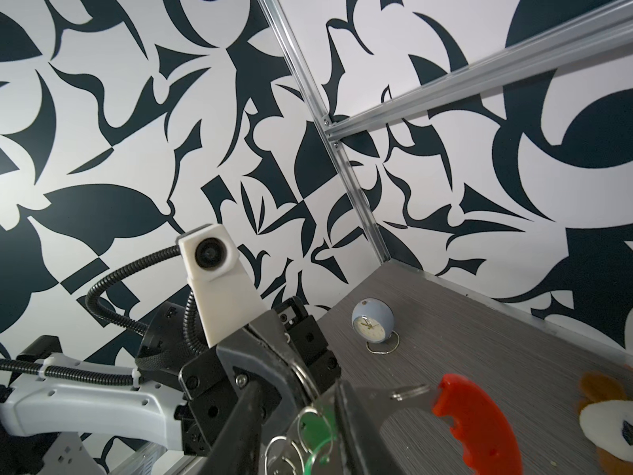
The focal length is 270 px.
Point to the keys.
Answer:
(311, 420)

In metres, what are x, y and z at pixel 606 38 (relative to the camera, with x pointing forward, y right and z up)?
(0.253, 0.252, 0.162)

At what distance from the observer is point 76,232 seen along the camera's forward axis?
1.842 ft

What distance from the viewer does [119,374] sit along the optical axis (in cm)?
27.7

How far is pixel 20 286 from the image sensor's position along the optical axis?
0.536 metres

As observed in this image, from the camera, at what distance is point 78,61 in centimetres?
51.9

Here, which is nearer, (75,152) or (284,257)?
(75,152)

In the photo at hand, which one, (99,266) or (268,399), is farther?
(99,266)

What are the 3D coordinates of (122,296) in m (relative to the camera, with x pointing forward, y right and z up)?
(0.619, -0.474, -0.134)

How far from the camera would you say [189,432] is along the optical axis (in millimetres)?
258

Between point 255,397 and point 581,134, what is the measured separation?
43.7cm

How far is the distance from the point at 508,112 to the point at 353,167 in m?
0.427

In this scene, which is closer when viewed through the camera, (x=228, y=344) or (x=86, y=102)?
(x=228, y=344)

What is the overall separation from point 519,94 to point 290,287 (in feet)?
2.109

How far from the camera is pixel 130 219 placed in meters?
0.601

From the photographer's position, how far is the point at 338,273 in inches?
34.09

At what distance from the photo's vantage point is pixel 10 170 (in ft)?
1.642

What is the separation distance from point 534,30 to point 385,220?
51.4 centimetres
